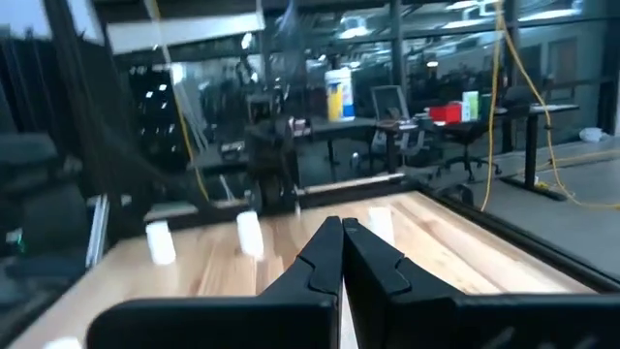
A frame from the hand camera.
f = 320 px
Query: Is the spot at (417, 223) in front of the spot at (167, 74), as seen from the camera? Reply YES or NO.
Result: YES
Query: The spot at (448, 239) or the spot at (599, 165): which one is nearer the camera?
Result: the spot at (448, 239)
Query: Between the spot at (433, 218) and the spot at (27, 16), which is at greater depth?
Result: the spot at (27, 16)
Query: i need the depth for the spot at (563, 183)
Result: 300 cm
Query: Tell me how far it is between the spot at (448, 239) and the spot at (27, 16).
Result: 300 cm
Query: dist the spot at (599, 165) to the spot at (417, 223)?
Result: 405 cm
